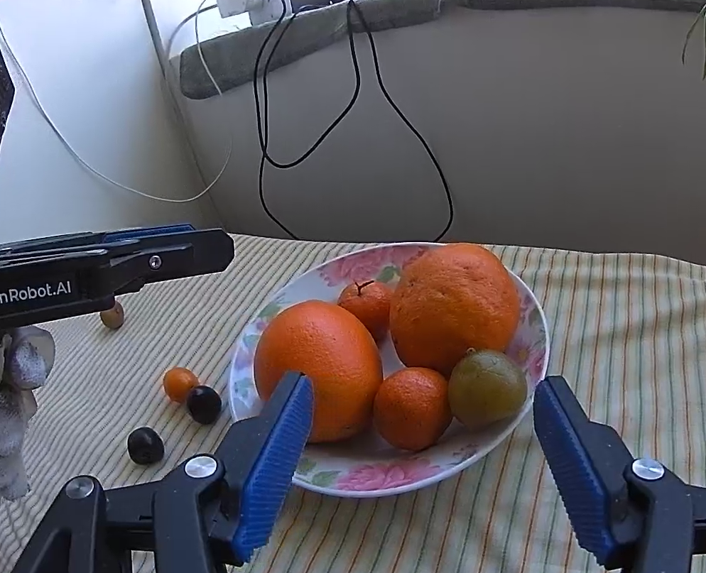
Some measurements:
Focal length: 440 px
Question: How far does point (x=663, y=497) lie from the point of view of this shot?
[A] 27.3 centimeters [B] 5.7 centimeters [C] 12.5 centimeters
Answer: [B] 5.7 centimeters

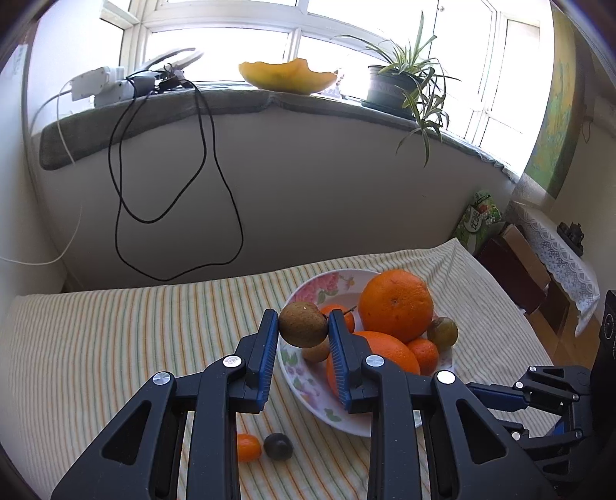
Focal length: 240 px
Question: How far does point (x=483, y=146) lie from the point of view of this shot?
[A] 24.4 centimeters [B] 78.4 centimeters [C] 43.7 centimeters [D] 140.5 centimeters
Answer: [D] 140.5 centimeters

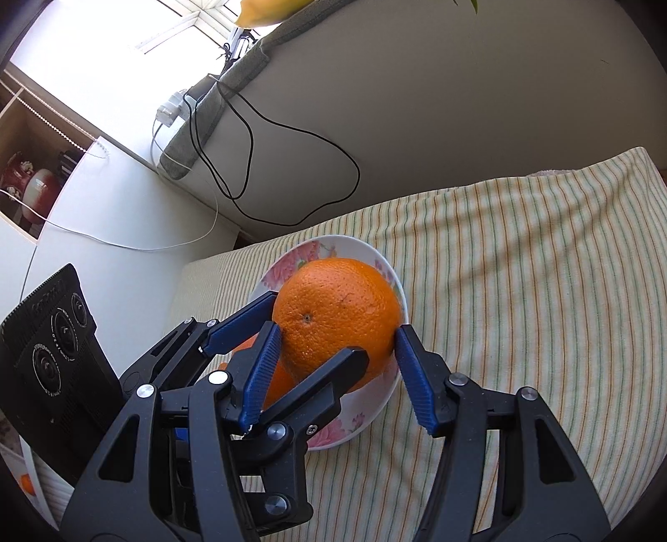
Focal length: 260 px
Question: How far does point (x=185, y=214) lie from the point of view of this shot?
[A] 95.6 centimeters [B] 58.4 centimeters
Answer: [B] 58.4 centimeters

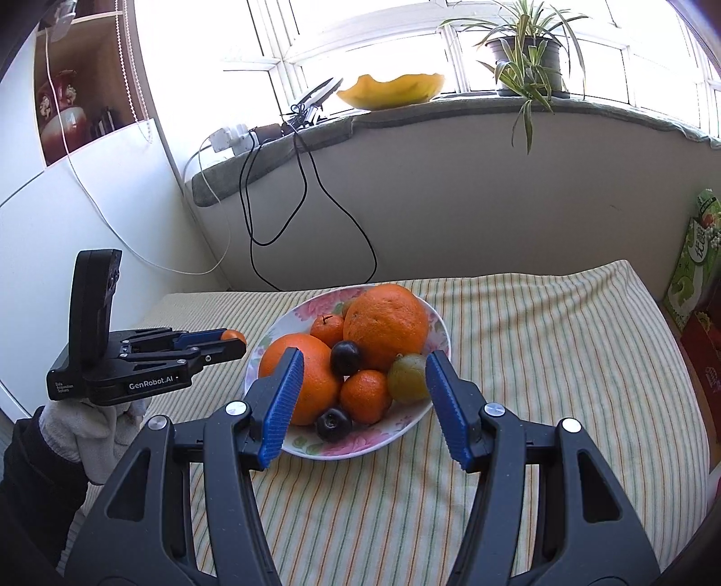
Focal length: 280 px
Question: How far does point (x=204, y=409) lie from the point of view of this shot?
[A] 6.3 centimeters [B] 3.3 centimeters [C] 23.8 centimeters [D] 12.3 centimeters
Answer: [C] 23.8 centimeters

